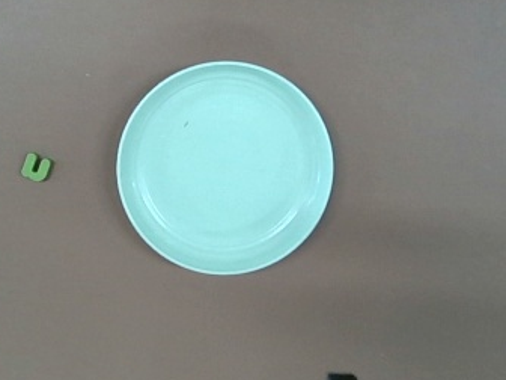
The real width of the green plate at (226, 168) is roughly 19.7 centimeters.
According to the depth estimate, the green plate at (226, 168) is 55.7 centimeters from the camera.
